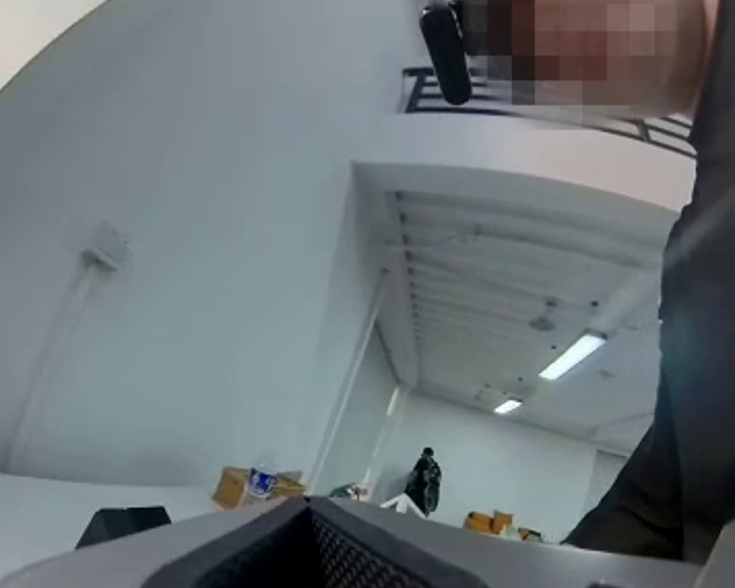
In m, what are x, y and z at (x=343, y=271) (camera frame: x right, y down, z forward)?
(-0.136, -0.135, 1.838)

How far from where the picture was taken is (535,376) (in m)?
3.76

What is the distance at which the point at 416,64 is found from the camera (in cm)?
237.8

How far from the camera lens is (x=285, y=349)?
1.35 m

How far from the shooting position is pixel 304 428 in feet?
5.55

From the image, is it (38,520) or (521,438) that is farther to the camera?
(521,438)

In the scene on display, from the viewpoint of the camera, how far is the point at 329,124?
4.555 ft

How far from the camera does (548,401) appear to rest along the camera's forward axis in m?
4.26

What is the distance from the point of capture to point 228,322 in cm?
95.3

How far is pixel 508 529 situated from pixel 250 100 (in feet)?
20.15

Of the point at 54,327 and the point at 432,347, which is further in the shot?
the point at 432,347

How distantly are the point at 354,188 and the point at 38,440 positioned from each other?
69.45 inches

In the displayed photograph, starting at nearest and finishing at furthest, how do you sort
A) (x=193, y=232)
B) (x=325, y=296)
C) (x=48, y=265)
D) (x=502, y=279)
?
(x=48, y=265), (x=193, y=232), (x=325, y=296), (x=502, y=279)

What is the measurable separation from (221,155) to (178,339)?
54.8cm

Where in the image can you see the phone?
(124,529)

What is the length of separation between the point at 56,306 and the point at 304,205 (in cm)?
101.3

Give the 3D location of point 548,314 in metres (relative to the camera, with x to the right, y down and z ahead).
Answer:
(1.633, 0.145, 2.717)

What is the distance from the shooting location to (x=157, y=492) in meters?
0.56
